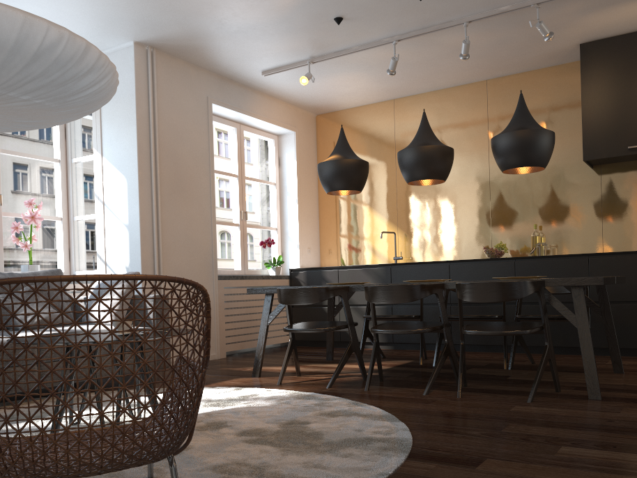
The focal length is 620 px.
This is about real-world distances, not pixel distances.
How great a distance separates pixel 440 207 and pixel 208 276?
2662mm

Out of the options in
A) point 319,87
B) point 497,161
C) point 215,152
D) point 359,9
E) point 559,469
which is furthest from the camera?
point 215,152

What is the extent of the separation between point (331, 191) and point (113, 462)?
12.1ft

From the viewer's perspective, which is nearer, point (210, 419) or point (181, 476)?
point (181, 476)

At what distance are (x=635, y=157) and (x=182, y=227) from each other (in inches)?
164

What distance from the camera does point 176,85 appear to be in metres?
5.76

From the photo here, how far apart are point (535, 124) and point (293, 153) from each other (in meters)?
3.65

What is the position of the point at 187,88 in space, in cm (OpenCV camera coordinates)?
(-122, -139, 587)

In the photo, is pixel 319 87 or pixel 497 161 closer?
pixel 497 161

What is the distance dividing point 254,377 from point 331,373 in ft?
1.94

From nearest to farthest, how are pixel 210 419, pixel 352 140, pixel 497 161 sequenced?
pixel 210 419
pixel 497 161
pixel 352 140

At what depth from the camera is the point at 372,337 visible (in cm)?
546

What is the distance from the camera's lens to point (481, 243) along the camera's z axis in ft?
21.5

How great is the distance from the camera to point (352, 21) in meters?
5.10

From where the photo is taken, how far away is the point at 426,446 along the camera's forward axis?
2.47m

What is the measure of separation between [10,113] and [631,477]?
2788mm

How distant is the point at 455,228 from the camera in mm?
6716

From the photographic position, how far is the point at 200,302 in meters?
1.69

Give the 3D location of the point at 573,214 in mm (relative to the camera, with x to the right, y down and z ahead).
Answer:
(2499, -240, 6080)

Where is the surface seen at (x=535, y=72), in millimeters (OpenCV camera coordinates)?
(2186, -1665, 6362)

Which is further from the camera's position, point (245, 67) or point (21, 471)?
point (245, 67)

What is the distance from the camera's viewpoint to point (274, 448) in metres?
2.49

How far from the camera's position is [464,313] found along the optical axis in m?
5.89
